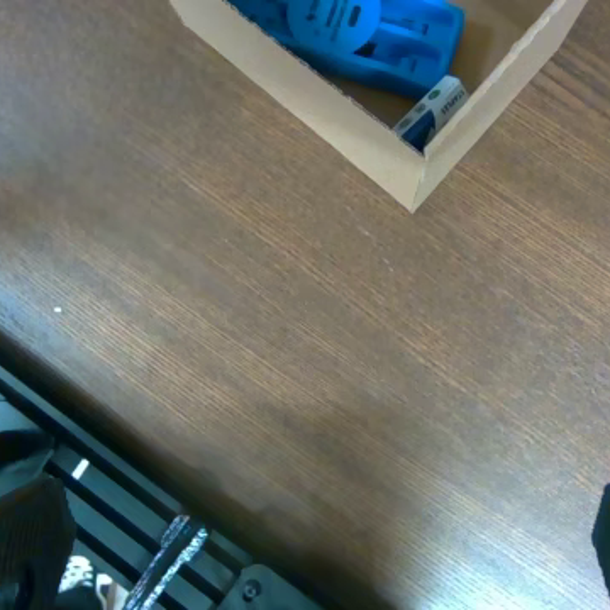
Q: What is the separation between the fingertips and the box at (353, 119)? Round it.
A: about 8 inches
